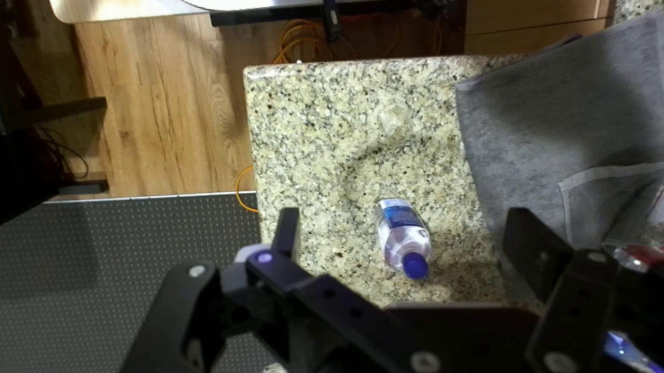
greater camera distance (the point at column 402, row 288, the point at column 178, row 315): The point at column 402, row 288.
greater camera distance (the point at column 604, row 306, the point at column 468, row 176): The point at column 468, row 176.
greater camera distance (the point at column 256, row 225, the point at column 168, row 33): The point at column 256, row 225.
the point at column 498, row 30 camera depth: 101.4 centimeters.
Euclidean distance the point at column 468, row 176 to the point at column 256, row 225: 114.9 centimeters.
